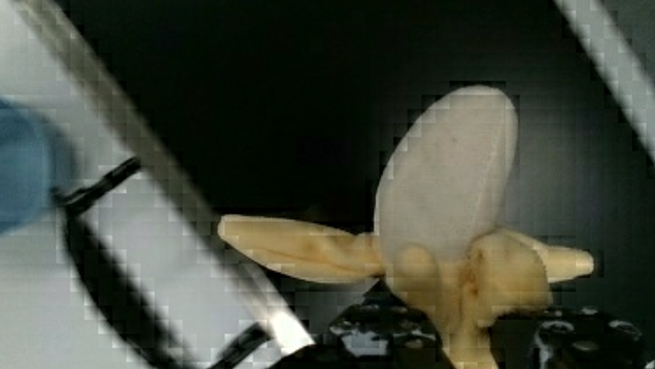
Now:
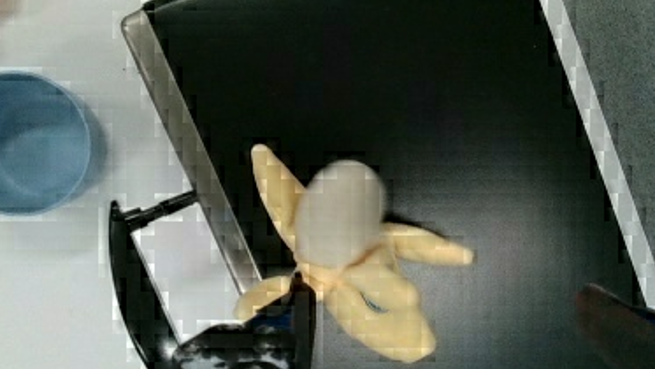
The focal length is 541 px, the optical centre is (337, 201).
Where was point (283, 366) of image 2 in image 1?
on the gripper
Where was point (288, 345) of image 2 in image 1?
on the gripper
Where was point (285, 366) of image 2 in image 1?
on the gripper
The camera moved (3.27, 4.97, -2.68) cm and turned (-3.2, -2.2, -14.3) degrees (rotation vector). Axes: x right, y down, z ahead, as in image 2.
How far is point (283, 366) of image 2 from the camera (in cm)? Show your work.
In image 1: it moves with the camera, so can't triangulate
Depth by eye ≈ 10.8 cm
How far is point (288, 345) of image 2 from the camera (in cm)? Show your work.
In image 1: it moves with the camera, so can't triangulate
Depth by eye ≈ 11.5 cm
